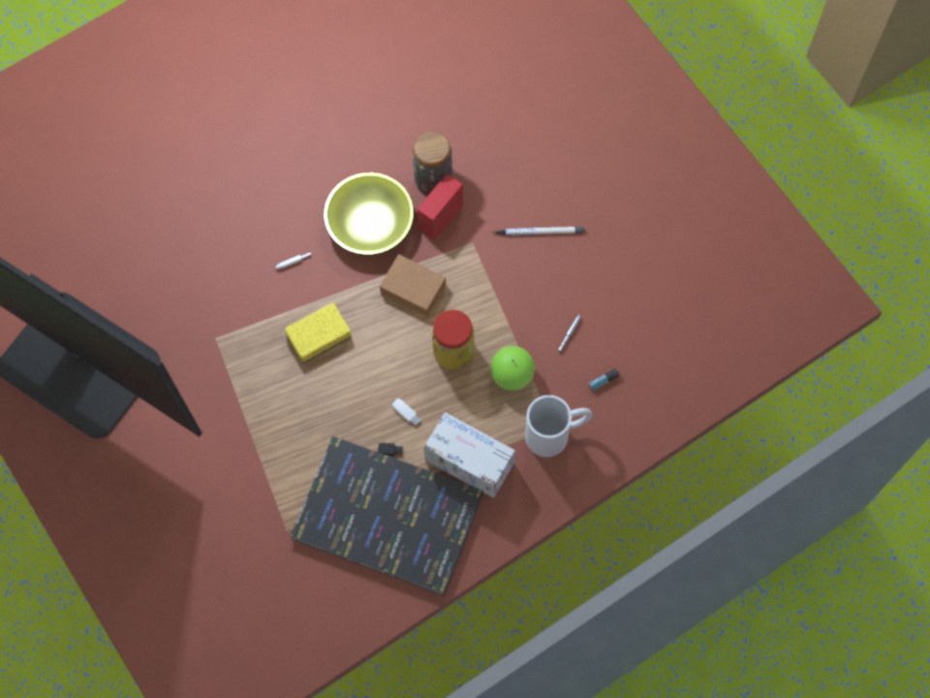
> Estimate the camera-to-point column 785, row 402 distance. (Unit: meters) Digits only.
3.19
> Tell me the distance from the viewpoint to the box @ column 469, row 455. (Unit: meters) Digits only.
2.39
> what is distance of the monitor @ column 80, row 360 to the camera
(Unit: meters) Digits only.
2.51
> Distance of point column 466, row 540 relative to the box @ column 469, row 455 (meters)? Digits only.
0.13
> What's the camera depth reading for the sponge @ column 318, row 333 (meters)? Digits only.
2.51
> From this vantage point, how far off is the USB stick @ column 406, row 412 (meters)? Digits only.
2.48
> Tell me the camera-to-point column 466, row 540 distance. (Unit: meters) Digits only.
2.42
